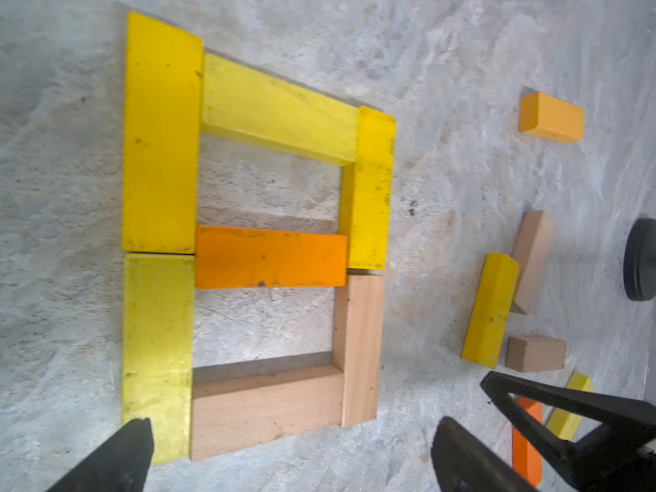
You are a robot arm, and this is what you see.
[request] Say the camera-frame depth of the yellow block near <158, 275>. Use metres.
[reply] 0.127m
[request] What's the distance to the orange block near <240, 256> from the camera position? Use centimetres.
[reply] 14.3cm
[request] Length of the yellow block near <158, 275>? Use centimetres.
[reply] 8.6cm
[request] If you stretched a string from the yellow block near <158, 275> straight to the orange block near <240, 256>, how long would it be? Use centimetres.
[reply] 3.7cm
